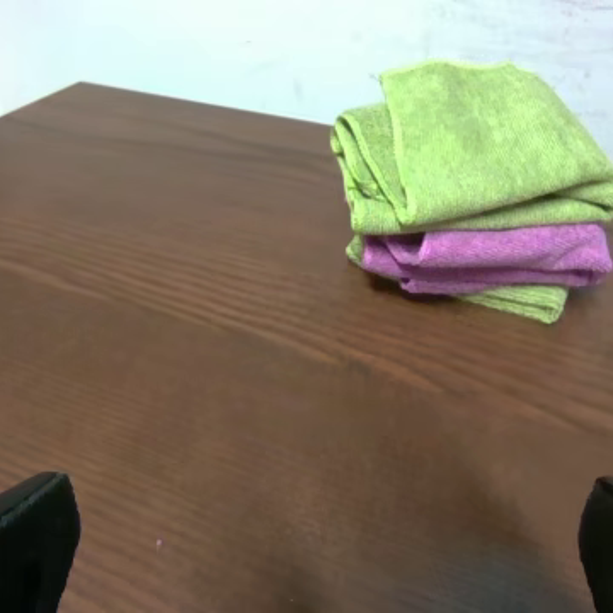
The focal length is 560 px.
fingers to the purple cloth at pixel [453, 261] forward along the gripper's axis: 23.0 cm.
L/R of the purple cloth w.r.t. gripper: Right.
